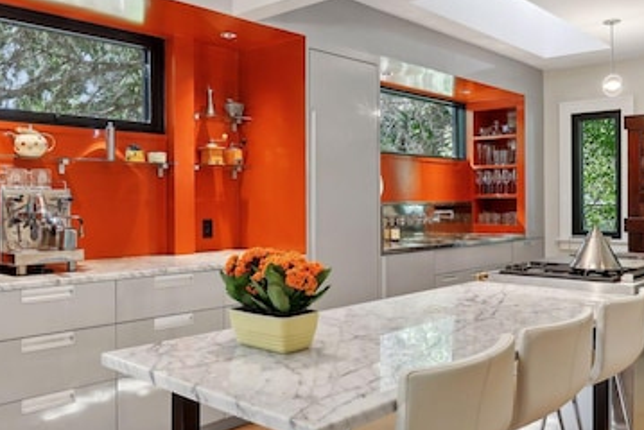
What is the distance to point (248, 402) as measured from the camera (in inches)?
50.7

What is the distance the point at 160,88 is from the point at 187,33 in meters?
0.38

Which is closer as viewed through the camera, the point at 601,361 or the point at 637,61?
the point at 601,361

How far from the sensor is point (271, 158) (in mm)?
4013

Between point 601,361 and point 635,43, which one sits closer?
point 601,361

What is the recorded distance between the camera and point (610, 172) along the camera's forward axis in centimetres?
567

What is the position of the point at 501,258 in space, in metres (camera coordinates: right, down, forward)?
(1.56, 0.38, 5.42)

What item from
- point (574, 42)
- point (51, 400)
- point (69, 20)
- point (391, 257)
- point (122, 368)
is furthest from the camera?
point (574, 42)

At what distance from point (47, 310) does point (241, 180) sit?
168cm

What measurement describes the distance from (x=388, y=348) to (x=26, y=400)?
1.81 m

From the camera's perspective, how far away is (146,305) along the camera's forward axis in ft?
10.4

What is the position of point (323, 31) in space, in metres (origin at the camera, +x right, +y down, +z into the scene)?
(0.02, -1.12, 3.86)

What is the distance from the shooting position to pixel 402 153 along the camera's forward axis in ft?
17.8

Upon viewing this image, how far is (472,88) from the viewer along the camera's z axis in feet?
17.7

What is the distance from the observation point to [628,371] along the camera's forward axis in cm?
245

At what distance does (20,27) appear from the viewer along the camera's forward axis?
3.42 meters

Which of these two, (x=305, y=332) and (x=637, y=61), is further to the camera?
(x=637, y=61)

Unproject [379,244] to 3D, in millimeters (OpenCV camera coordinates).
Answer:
(387, 195, 4211)

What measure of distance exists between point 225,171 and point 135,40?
0.95 m

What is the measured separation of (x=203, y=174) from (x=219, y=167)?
118mm

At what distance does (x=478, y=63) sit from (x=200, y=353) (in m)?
4.08

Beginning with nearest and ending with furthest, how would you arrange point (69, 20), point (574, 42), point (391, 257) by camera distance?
1. point (69, 20)
2. point (391, 257)
3. point (574, 42)

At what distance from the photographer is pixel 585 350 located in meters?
1.85
